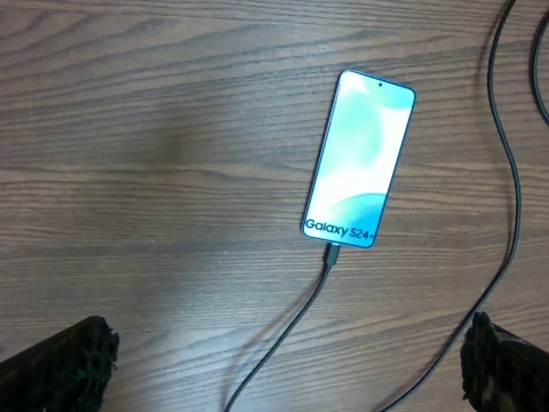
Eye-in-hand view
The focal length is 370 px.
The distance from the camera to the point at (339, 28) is 12.8 in.
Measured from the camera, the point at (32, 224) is 13.1 in away.
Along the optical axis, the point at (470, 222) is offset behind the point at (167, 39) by 2.8 in.
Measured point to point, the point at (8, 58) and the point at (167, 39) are 4.9 in apart.
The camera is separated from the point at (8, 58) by 11.9 in.
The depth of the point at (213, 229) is 13.9 in.
